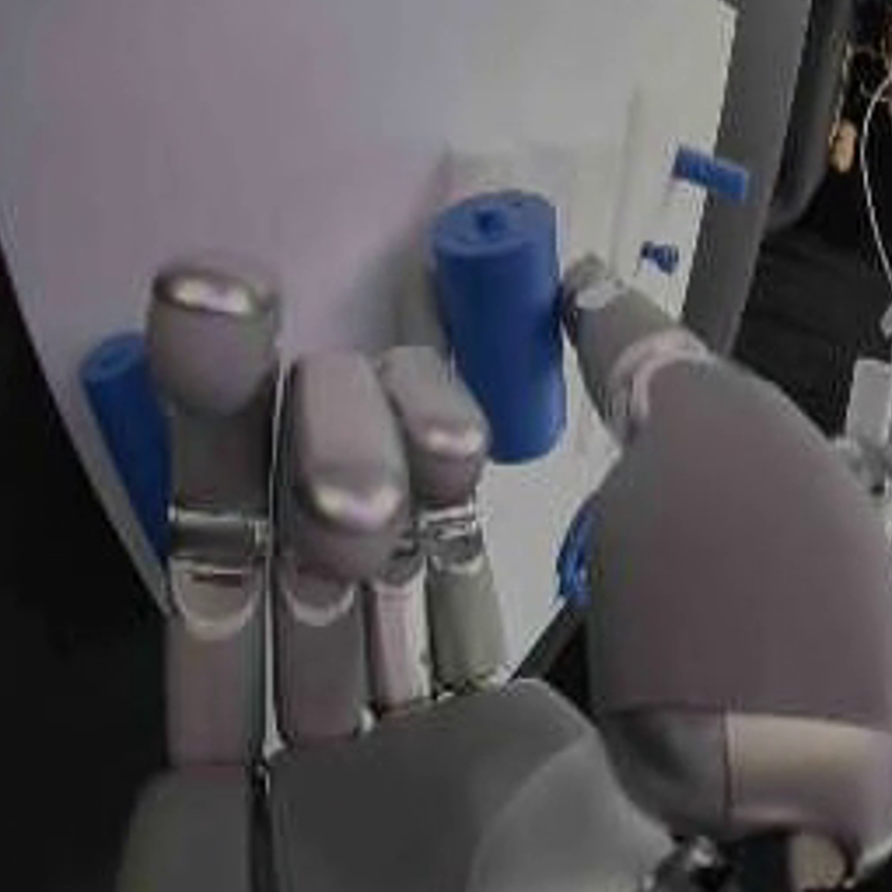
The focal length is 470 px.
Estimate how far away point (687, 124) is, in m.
0.245
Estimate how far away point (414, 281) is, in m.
0.132
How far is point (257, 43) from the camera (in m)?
0.074
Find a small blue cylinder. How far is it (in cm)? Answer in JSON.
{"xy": [117, 379], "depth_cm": 6.5}
